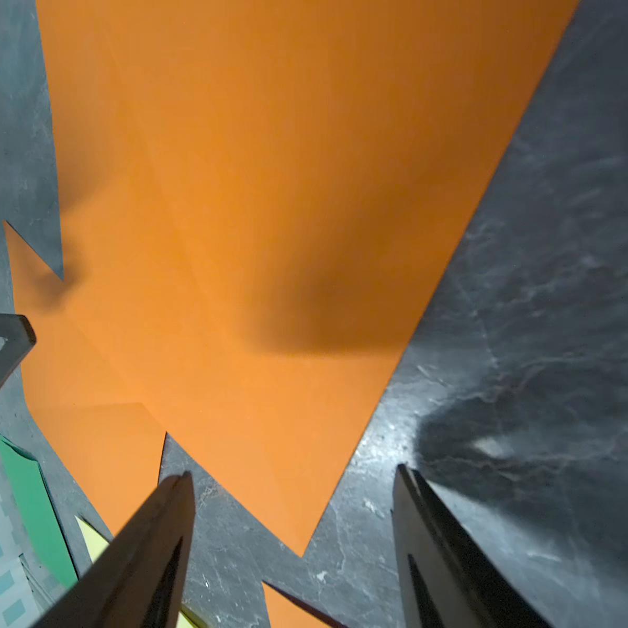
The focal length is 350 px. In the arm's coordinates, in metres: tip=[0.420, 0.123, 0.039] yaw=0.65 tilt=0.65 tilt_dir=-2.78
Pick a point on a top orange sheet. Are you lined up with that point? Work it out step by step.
Top orange sheet: pixel (282, 142)
Where the gripper would land if lowered vertically: (338, 447)
Offset right in the image ~ -0.021 m
Offset up in the image ~ 0.089 m
Image right, in the arm's axes = (cos(yaw), sin(yaw)) = (cos(0.65), sin(0.65)) = (0.796, 0.605)
Image up, in the arm's axes = (-sin(yaw), cos(yaw)) = (-0.605, 0.796)
Move = offset right * image right + offset up * image up = -0.021 * (0.796, 0.605) + 0.089 * (-0.605, 0.796) = (-0.071, 0.058) m
Target = tip + move = (0.420, 0.123) + (-0.071, 0.058) = (0.349, 0.181) m
Distance to move = sqrt((-0.071)**2 + 0.058**2) = 0.092 m
Lined up (within 0.02 m)? 0.092 >= 0.02, so no
